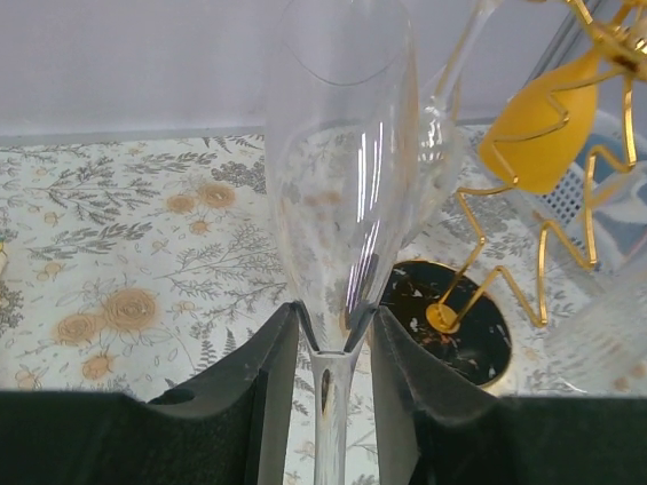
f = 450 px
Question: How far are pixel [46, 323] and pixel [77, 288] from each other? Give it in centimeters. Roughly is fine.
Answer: About 4 cm.

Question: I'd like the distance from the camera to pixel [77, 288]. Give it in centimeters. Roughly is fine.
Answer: About 38 cm from the camera.

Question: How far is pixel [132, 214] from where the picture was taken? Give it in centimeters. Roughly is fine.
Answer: That's 45 cm.

